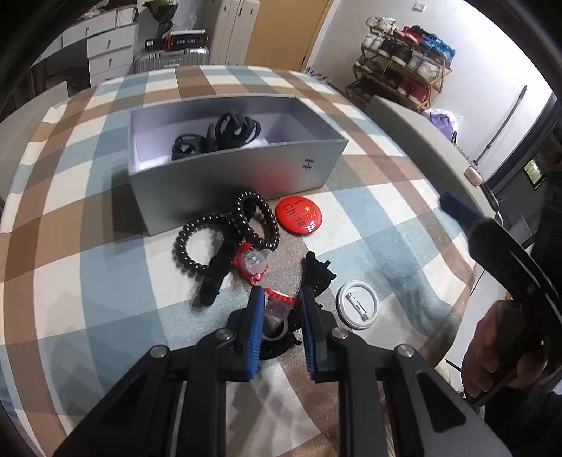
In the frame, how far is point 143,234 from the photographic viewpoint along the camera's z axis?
14.6cm

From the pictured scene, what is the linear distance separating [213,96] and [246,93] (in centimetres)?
20.4

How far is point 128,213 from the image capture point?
0.151m

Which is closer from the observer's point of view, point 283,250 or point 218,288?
point 218,288

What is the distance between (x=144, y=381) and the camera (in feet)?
0.165

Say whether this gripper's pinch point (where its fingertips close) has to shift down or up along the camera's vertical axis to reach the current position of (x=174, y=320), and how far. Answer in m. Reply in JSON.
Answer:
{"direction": "down", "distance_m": 0.019}

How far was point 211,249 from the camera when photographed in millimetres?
158

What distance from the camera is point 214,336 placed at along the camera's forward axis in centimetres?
7.6

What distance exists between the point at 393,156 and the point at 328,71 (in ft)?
6.949

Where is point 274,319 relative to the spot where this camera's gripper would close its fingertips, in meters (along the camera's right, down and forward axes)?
(-0.005, 0.019, 0.008)

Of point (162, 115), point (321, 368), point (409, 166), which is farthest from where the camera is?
point (409, 166)

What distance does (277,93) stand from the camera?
35.7 centimetres

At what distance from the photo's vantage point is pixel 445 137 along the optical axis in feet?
1.692

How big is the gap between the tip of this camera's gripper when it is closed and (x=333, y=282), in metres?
0.060

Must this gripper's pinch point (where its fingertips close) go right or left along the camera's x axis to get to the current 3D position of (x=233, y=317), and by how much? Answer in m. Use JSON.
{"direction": "left", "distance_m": 0.021}

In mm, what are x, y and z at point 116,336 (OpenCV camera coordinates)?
(-112, 65, 103)

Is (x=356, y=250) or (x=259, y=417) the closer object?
(x=259, y=417)

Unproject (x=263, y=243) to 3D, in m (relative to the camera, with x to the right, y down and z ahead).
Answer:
(-0.012, 0.002, 0.146)

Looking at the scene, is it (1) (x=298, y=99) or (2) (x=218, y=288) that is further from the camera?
(1) (x=298, y=99)

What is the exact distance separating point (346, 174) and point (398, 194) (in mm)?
92

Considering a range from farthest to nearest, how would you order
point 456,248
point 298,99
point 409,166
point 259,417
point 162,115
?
point 409,166 > point 456,248 > point 298,99 > point 162,115 > point 259,417

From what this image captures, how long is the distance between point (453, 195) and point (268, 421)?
219 mm

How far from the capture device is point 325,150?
0.577ft

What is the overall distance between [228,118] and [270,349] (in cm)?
20.0

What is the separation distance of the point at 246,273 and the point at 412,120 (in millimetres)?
575

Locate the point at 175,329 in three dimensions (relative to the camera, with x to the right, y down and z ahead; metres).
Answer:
(-0.069, 0.059, 0.121)

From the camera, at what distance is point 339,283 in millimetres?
174
